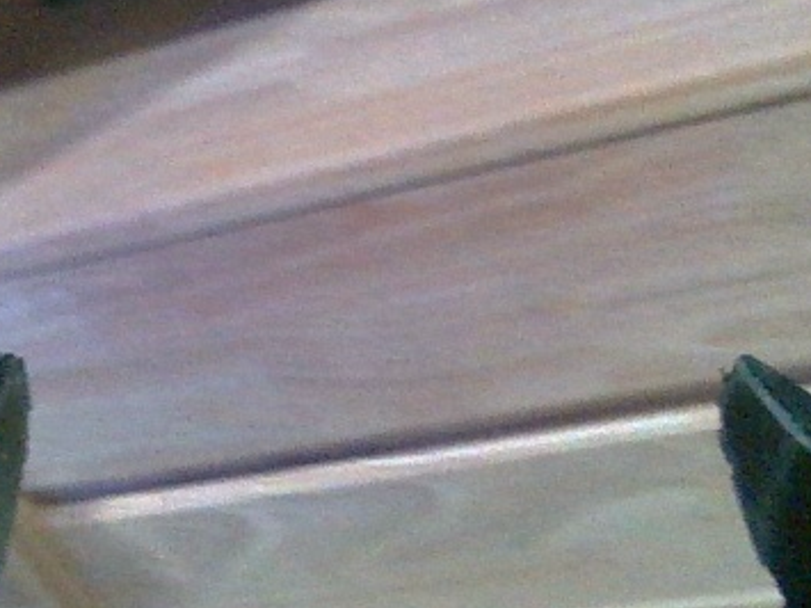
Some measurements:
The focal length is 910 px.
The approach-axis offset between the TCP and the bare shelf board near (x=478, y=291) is 223 mm.
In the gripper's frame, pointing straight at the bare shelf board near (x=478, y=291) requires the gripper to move down.
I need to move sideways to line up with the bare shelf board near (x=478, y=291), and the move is 66 mm right.
